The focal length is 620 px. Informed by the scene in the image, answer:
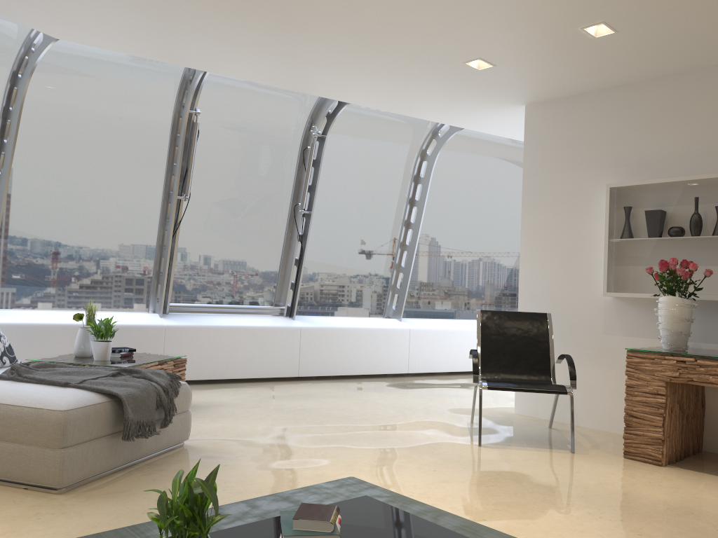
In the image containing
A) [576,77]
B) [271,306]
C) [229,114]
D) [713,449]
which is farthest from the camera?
[271,306]

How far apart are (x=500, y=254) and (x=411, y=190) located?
1.93 meters

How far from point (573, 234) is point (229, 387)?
3.74 metres

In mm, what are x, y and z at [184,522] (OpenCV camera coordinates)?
(-482, 702, 1721)

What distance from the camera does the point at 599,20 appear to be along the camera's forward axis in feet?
13.3

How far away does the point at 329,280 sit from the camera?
783 cm

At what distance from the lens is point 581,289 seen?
17.6 feet

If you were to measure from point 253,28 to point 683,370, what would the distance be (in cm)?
373

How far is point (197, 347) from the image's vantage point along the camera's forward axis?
6586 mm

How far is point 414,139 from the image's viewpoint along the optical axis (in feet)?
25.3

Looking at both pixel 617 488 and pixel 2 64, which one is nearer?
pixel 617 488

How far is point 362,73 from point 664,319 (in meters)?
3.03

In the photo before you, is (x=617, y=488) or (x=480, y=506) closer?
(x=480, y=506)

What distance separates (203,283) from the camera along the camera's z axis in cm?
705

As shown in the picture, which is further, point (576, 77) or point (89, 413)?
point (576, 77)

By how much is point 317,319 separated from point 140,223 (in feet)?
7.67

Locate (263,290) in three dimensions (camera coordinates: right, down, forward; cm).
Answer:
(-114, 26, 743)

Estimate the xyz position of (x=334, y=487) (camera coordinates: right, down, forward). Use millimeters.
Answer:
(-129, 1164, 3304)

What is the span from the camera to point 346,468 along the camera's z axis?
12.2 ft

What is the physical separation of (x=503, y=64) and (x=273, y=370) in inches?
160

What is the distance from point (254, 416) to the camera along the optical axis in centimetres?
511

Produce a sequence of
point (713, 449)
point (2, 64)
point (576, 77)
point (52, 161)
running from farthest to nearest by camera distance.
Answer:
point (52, 161), point (2, 64), point (576, 77), point (713, 449)

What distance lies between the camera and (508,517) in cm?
301
